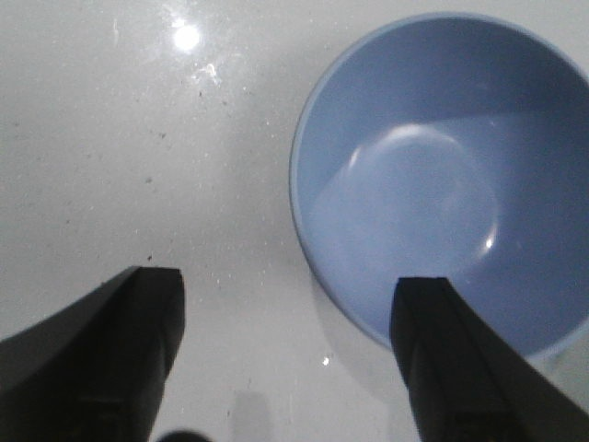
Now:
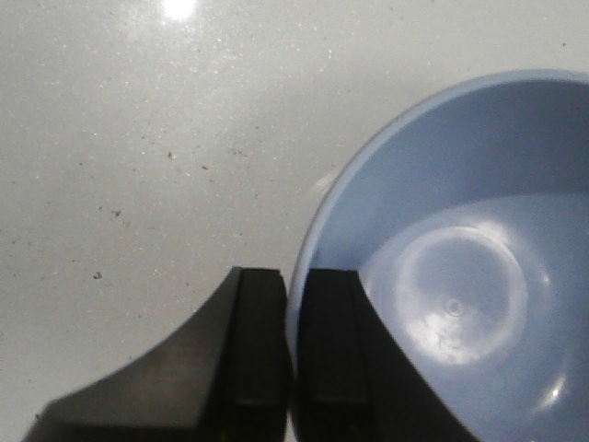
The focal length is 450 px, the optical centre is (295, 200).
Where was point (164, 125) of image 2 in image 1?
[194, 79]
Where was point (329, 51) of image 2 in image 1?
[313, 27]
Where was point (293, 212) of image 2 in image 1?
[287, 140]
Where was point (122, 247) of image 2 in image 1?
[164, 164]
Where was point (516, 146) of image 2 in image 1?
[440, 81]
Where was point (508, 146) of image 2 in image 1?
[434, 81]
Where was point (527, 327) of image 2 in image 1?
[459, 219]
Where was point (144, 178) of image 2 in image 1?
[180, 115]
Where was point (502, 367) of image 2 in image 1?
[441, 248]
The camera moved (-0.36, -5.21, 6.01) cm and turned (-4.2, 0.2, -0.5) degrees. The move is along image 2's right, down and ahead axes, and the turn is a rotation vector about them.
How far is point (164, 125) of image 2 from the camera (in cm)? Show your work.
In image 1: (194, 79)
Lens distortion: small
Corrected for the turn = (194, 79) rotated by (4.2, -0.2, 0.5) degrees = (191, 42)
Disparity in y = 42 - 125 = -83 px
Pixels from centre = 42 - 200 = -158 px
Depth = (focal length * move down - pixels from centre * move ahead) / disparity = (450 * (-5.21) - (-158) * 6.01) / (-83) = (-2344.5 - (-949.58)) / (-83) = -1394.92 / (-83) = 16.8 cm
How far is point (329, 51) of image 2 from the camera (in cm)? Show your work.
In image 1: (313, 27)
Lens distortion: small
Corrected for the turn = (313, 27) rotated by (4.2, -0.2, 0.5) degrees = (314, -12)
Disparity in y = -12 - 51 = -63 px
Pixels from centre = -12 - 200 = -212 px
Depth = (focal length * move down - pixels from centre * move ahead) / disparity = (450 * (-5.21) - (-212) * 6.01) / (-63) = (-2344.5 - (-1274.12)) / (-63) = -1070.38 / (-63) = 17.0 cm
